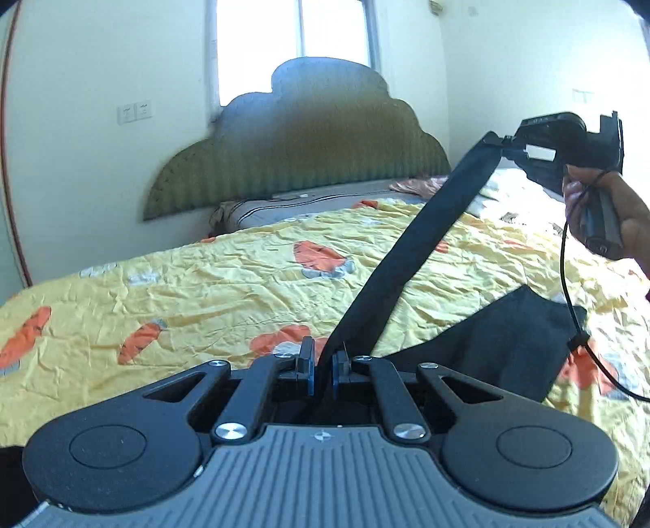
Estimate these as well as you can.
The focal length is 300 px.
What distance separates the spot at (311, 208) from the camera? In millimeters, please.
1143
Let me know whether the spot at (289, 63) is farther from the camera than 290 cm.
no
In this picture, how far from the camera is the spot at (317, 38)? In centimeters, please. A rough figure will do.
141
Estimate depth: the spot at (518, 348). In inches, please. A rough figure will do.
11
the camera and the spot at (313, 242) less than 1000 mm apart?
yes
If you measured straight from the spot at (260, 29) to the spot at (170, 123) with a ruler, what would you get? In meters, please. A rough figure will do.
0.73
